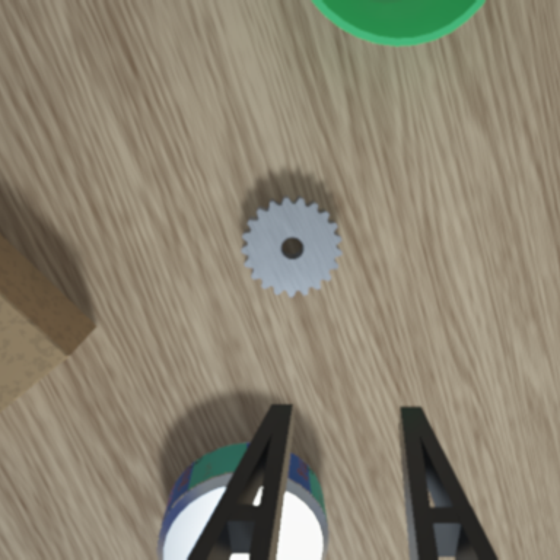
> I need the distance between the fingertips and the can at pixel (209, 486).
175 mm.
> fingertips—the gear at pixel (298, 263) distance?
151 mm.
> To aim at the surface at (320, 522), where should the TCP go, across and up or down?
Left 16 mm / down 161 mm.
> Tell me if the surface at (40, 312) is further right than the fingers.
No.
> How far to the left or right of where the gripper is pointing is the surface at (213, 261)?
Left 67 mm.
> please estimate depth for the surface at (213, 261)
263 mm.
